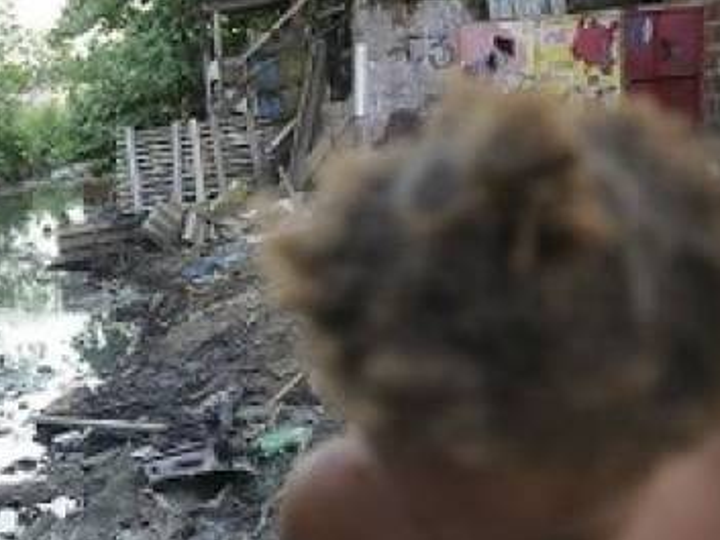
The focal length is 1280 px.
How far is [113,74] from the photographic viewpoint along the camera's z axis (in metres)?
20.9

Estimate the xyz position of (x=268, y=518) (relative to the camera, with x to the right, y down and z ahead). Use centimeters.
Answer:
(-46, 126, 643)

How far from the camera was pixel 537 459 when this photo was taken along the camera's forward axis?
96cm

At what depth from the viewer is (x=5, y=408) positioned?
34.9 ft

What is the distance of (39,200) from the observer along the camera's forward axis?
30.8 metres

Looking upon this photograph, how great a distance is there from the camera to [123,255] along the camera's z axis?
16941 millimetres

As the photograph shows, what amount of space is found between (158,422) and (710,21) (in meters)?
4.60

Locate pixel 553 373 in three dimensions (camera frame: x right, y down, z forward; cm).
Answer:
(14, 7, 92)

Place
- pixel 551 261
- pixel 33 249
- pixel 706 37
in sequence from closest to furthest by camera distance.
pixel 551 261 < pixel 706 37 < pixel 33 249

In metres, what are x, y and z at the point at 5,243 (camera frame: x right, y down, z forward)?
(-6.47, -0.49, 22.95)

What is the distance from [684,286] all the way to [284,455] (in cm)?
640

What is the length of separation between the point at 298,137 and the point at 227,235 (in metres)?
2.13

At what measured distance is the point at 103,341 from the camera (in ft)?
41.8

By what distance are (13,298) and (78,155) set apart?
721 cm

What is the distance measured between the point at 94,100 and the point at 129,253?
550cm

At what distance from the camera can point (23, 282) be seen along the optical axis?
17594mm

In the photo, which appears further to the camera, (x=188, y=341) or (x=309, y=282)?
(x=188, y=341)

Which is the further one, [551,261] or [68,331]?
[68,331]

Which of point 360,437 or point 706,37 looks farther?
point 706,37

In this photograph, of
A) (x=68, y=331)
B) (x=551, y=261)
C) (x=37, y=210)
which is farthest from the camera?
(x=37, y=210)

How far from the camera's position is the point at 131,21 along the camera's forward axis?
2130 centimetres

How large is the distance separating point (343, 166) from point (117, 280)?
15219 mm

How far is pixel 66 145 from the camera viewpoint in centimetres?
2618
